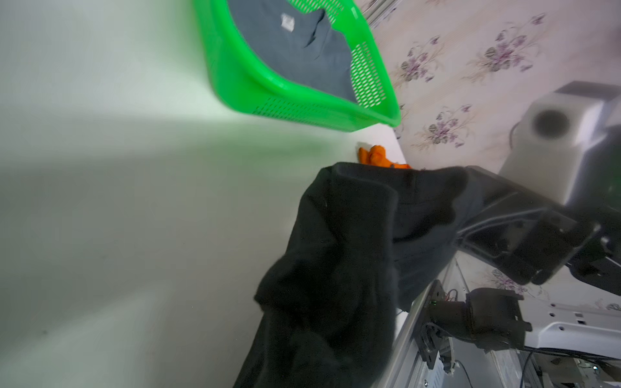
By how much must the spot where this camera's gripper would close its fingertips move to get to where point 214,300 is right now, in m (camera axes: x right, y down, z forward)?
(-0.084, 0.042, 0.103)

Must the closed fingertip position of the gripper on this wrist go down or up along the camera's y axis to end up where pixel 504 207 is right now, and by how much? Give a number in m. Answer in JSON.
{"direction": "up", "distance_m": 0.038}

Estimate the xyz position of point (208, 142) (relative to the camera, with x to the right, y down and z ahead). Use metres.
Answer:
(-0.108, -0.050, 0.238)

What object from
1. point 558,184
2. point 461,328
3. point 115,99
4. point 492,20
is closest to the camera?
point 558,184

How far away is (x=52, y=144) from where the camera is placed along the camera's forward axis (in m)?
0.156

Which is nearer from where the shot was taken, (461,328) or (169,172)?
(169,172)

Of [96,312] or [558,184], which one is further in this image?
[558,184]

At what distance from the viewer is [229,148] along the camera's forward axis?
0.835ft

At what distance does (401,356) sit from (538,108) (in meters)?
0.375

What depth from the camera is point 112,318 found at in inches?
5.96

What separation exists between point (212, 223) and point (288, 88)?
0.469 feet

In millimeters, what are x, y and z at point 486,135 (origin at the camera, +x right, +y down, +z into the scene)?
(512, -148, 618)

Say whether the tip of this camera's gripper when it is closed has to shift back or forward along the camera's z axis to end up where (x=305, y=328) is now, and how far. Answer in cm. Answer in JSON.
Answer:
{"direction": "back", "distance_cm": 1.7}

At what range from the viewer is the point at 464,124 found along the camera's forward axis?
64.2cm

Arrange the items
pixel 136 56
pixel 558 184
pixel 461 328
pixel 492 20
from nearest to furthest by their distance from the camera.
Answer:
1. pixel 558 184
2. pixel 136 56
3. pixel 461 328
4. pixel 492 20

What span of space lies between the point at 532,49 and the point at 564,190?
601mm

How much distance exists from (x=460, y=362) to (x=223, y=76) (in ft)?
2.229

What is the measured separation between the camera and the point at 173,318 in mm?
174

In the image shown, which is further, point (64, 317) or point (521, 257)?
point (521, 257)

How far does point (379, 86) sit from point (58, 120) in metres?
0.454

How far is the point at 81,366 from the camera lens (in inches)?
5.37

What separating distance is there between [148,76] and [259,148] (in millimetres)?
129

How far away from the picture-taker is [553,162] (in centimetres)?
16.4

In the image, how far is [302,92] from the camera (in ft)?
0.709

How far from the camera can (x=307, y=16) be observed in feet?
1.311

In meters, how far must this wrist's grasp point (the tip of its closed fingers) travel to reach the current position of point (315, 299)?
0.013

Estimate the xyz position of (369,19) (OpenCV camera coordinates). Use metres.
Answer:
(0.210, -0.533, 0.720)
